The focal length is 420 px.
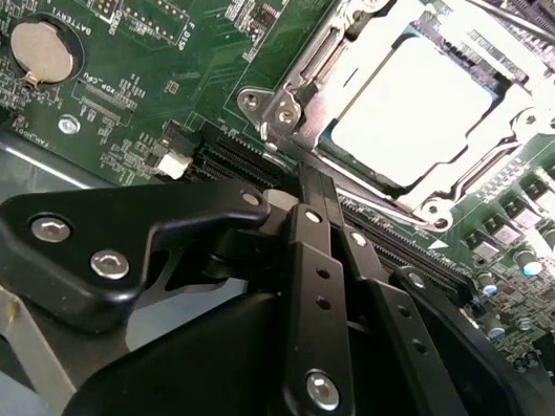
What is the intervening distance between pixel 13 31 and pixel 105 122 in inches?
1.54

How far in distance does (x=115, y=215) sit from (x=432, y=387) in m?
0.07

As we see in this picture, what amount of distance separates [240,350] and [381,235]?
117 mm

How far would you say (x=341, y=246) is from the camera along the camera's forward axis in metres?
0.12

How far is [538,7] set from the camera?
125mm

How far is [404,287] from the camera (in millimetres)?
111

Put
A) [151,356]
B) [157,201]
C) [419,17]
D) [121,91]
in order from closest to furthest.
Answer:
[151,356] < [157,201] < [419,17] < [121,91]

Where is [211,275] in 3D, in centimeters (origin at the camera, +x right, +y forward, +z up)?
(-1.7, 10.8, -1.7)

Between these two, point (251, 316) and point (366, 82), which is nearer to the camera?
point (251, 316)

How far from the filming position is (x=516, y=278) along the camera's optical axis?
0.19 meters

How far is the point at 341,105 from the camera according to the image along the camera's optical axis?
0.14 metres

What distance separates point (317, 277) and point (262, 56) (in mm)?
84

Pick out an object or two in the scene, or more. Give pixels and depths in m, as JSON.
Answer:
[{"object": "cpu", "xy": [411, 108], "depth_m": 0.139}, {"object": "green motherboard", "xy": [155, 29], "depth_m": 0.136}]

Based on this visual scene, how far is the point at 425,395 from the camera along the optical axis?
0.07 m

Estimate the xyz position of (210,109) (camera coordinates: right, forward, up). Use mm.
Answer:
(-24, 151, 36)

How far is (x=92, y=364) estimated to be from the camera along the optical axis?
6.5 centimetres

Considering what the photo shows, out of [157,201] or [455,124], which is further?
[455,124]

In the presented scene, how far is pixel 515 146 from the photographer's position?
0.15m
